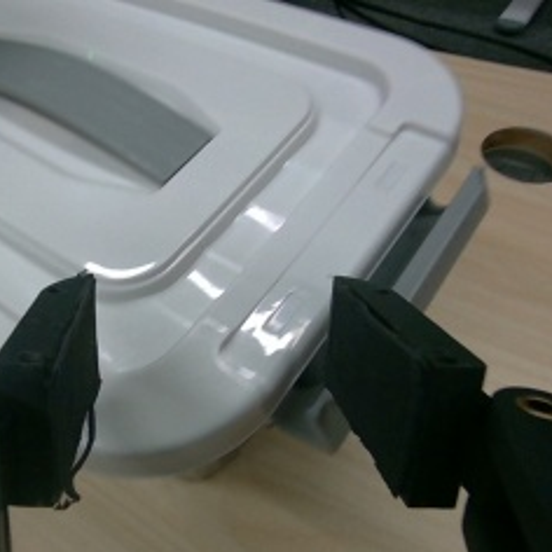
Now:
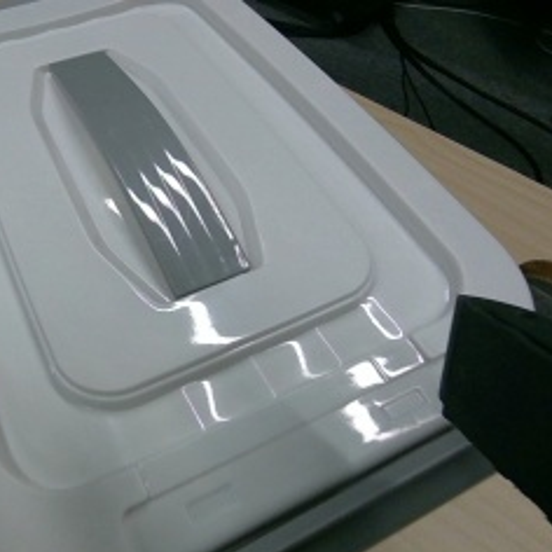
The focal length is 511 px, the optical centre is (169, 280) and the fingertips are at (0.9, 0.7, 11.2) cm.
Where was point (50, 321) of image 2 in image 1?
[64, 246]
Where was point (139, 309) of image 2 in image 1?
[140, 202]
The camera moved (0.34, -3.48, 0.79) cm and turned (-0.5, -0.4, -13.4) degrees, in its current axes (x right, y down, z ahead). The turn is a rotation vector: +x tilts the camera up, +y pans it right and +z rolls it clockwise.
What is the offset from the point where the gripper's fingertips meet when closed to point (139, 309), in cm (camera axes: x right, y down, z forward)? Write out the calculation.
Match in image 1: (140, 202)
Lens distortion: small
Corrected for the turn = (140, 202) rotated by (0.5, 0.4, 13.4) degrees = (163, 193)
Parallax in y = 193 - 309 = -116 px
Pixels from centre = 193 - 280 = -87 px
Depth = (focal length · move down - pixels from centre · move ahead) / parallax = (511 · (-3.48) - (-87) · 0.79) / (-116) = (-1778.28 - (-68.73)) / (-116) = -1709.55 / (-116) = 14.7 cm
Right of the camera = (x - centre x) · depth / focal length = (139 - 169) · 14.7 / 511 = -0.9 cm
Down from the camera = (y - centre y) · depth / focal length = (309 - 280) · 14.7 / 511 = 0.8 cm
Offset = (right, down, depth) - fingertips = (-0.9, 0.8, 14.7) - (0.9, 0.7, 11.2) = (-1.8, 0.1, 3.5) cm
Between the fingers? no
